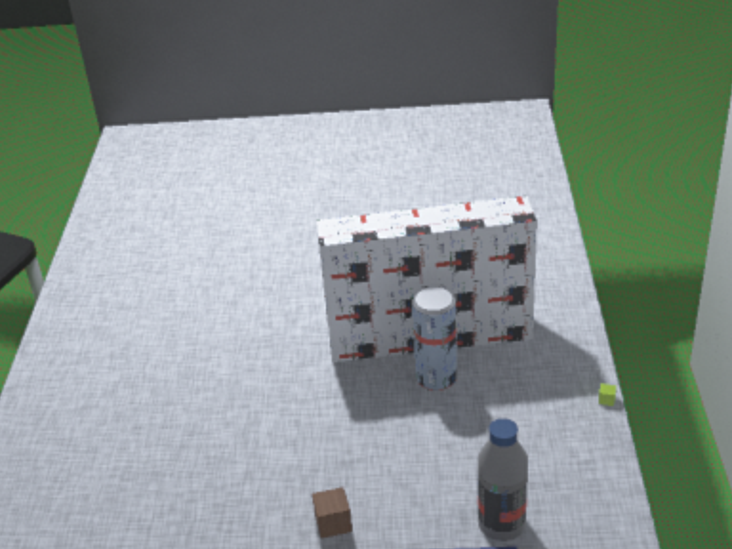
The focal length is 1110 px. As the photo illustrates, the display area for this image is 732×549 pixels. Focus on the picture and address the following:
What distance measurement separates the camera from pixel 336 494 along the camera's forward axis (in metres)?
1.263

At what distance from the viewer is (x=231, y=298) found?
1633 mm

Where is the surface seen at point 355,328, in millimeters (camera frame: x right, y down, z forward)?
(-14, 72, 1473)

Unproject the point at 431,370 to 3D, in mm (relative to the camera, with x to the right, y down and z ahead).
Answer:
(83, 123, 1422)

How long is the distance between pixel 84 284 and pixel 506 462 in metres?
0.788

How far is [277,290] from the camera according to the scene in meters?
1.641

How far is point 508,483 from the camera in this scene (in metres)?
1.189

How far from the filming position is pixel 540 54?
1997 millimetres

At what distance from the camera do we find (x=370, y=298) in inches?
56.93

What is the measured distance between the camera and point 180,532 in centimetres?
127.9

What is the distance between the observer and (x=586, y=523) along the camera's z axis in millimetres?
1259

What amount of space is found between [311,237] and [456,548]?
0.649 meters

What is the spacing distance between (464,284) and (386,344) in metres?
0.135

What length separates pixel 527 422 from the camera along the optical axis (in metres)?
1.393

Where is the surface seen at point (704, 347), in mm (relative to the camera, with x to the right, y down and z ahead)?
(690, 151, 2326)
